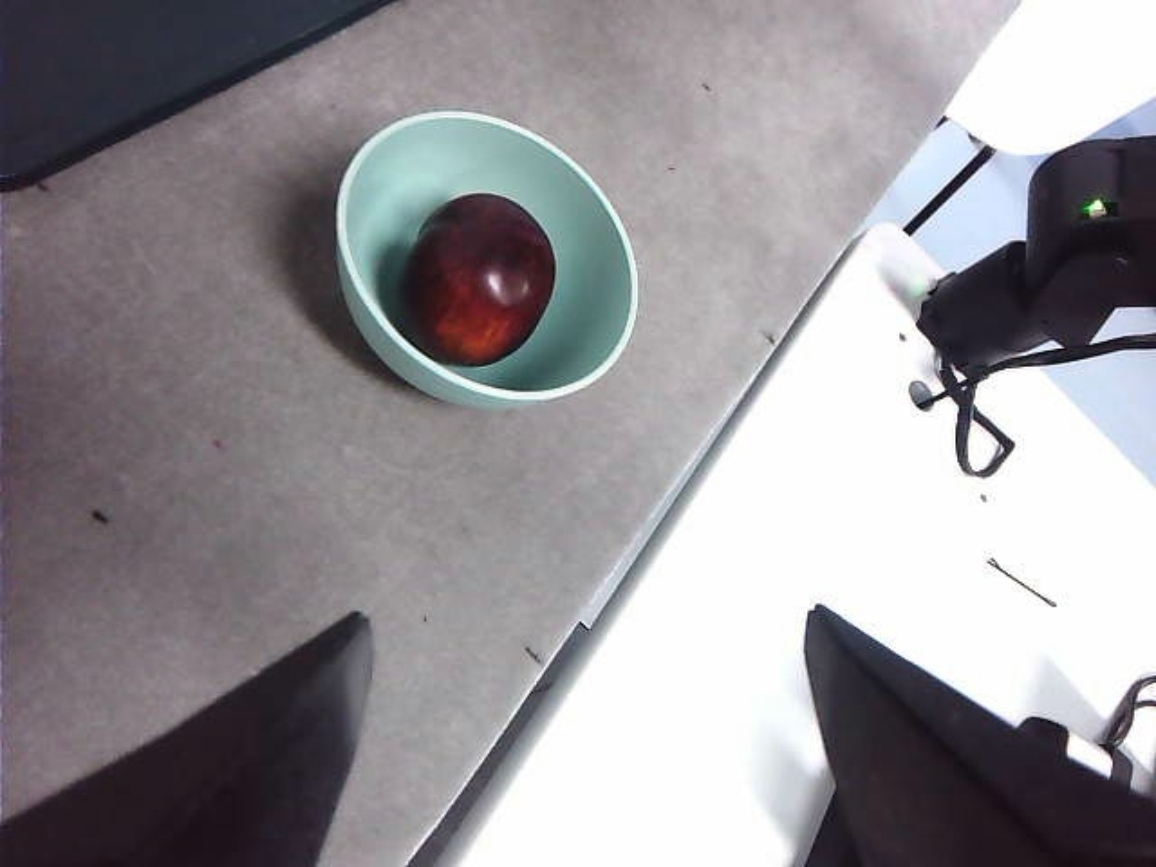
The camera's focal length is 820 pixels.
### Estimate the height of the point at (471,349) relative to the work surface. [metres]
0.032 m

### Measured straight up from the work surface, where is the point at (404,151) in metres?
0.044 m

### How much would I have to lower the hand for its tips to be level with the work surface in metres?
0.193 m

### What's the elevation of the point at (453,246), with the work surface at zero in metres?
0.053 m

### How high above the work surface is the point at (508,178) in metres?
0.034 m

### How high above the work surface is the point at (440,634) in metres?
0.000 m

